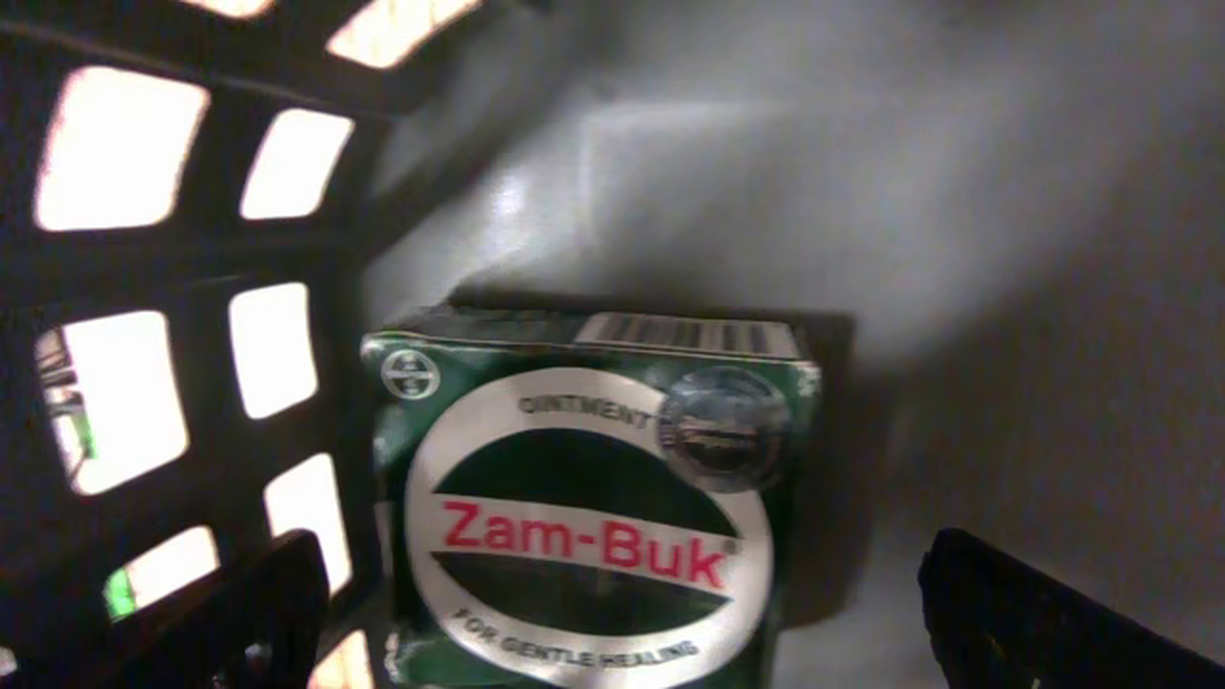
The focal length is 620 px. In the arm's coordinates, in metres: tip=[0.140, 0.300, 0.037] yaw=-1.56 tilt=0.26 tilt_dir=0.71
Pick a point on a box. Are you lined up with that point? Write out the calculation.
Box: pixel (594, 443)
Going straight down, the gripper lands at: (611, 566)
Error right in the image ≈ -0.003 m
Error up in the image ≈ 0.020 m
Image right, in the arm's axes = (cos(yaw), sin(yaw)) = (cos(-1.56), sin(-1.56)) = (0.011, -1.000)
Image up, in the arm's axes = (-sin(yaw), cos(yaw)) = (1.000, 0.011)
Move = error right × image right + error up × image up = -0.003 × (0.011, -1.000) + 0.020 × (1.000, 0.011) = (0.020, 0.003) m
New position = tip + move = (0.140, 0.300) + (0.020, 0.003) = (0.160, 0.303) m
Distance to move = √(0.020² + 0.003²) = 0.02022 m
Lined up (within 0.02 m)? 0.02022 ≥ 0.02, so no
